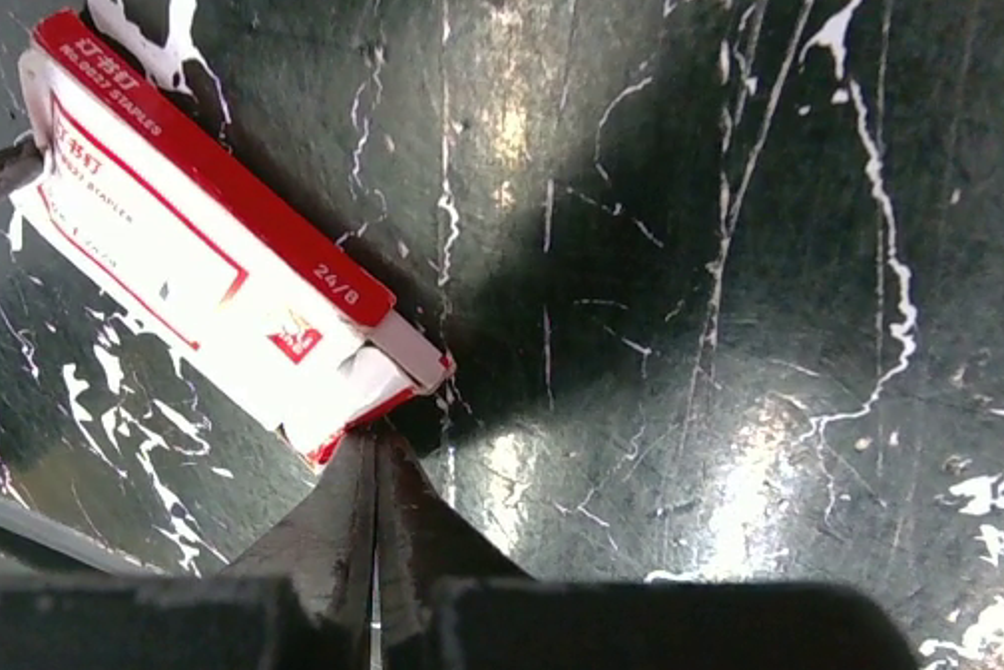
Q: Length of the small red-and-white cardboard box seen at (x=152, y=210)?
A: 7.8 cm
